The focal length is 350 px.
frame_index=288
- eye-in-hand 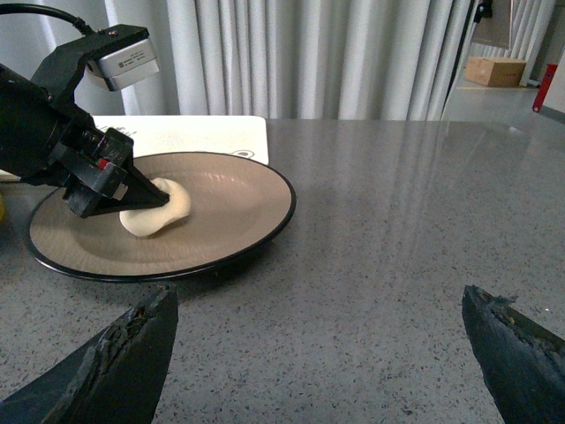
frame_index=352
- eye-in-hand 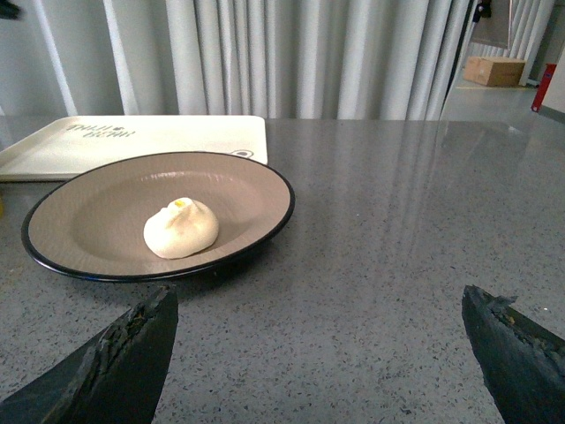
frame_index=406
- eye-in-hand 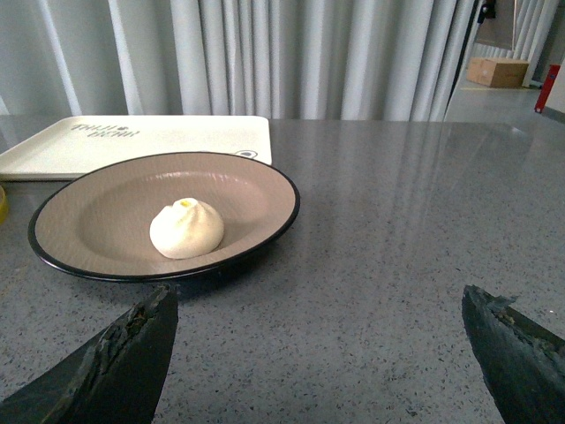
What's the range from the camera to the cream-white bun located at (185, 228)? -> 25.9 cm.
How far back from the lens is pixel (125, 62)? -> 64.9 cm.
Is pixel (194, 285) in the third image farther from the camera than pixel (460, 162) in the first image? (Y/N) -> N.
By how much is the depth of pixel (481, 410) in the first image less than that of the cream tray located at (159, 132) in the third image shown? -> 42.0 cm.
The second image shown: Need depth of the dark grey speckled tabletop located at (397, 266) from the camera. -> 30.9 cm.
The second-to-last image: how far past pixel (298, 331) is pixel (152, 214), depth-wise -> 9.4 cm.
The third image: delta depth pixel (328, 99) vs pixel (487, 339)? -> 64.1 cm.
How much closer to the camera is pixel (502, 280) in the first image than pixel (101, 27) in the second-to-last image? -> 36.3 cm.
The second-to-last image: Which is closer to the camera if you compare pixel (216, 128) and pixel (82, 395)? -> Pixel (82, 395).
